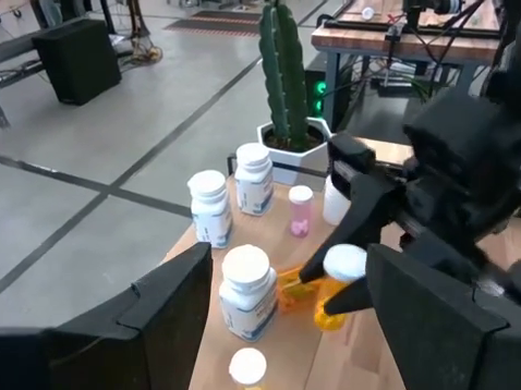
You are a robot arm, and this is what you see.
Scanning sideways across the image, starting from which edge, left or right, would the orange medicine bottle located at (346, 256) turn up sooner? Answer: right
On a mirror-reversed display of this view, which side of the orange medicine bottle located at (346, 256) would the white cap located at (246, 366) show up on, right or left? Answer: right
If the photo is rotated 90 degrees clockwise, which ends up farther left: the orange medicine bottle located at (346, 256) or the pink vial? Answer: the orange medicine bottle
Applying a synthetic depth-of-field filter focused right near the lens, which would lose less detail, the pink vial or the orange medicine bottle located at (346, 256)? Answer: the orange medicine bottle
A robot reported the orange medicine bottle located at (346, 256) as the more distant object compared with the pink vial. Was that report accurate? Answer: no
